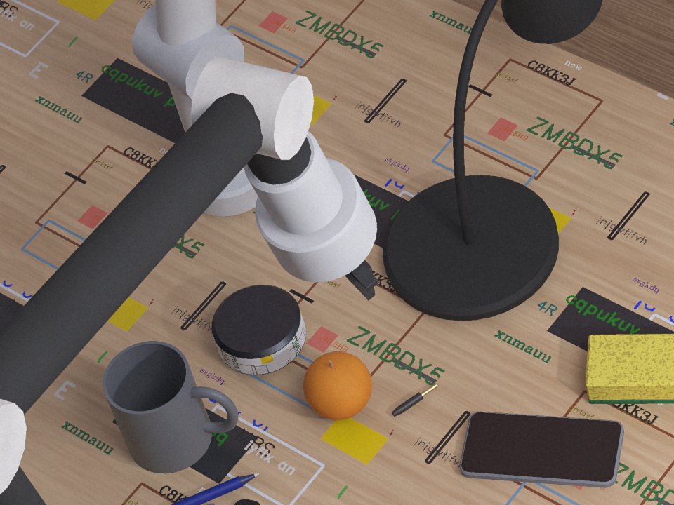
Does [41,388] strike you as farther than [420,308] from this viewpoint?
No

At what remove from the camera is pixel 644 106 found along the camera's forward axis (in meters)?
2.749

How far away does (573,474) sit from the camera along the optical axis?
8.193ft

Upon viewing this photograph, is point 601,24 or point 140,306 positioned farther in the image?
point 601,24

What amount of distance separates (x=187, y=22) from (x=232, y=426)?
1.213ft

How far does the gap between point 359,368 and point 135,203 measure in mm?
706

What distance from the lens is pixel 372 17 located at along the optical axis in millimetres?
2884

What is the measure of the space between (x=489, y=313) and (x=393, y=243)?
126 mm

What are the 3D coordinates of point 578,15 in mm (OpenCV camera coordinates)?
(225, -222, 2633)

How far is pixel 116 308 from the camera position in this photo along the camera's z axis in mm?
1839

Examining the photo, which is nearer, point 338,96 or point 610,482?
point 610,482

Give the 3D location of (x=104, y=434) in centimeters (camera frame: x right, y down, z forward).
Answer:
(-21.6, 16.9, 262.4)

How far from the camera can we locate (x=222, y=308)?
2645 millimetres

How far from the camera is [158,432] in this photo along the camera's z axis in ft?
8.309

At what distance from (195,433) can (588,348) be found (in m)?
0.364

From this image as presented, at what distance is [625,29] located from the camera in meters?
3.742

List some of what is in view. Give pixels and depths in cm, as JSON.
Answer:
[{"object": "plug", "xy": [412, 401], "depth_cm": 257.7}, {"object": "can", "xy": [258, 330], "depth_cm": 262.2}]

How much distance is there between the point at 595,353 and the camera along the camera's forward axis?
254.3 cm
